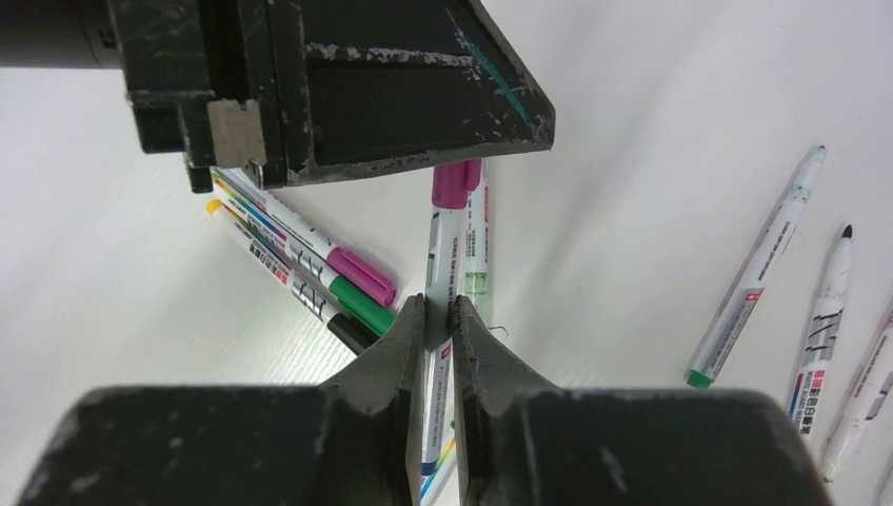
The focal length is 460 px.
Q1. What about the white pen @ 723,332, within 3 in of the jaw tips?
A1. no

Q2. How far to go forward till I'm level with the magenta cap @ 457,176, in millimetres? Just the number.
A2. 16

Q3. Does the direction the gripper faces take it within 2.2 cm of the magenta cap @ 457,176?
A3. no

